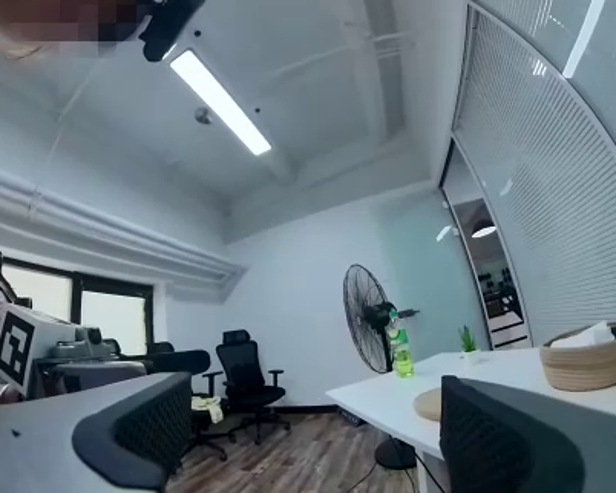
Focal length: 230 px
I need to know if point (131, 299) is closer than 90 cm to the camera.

no

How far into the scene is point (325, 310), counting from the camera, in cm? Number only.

261.1

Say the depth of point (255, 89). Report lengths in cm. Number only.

219.0

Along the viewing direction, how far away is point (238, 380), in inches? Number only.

88.5

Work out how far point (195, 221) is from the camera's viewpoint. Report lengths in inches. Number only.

120.2

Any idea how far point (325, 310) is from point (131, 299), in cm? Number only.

226.7

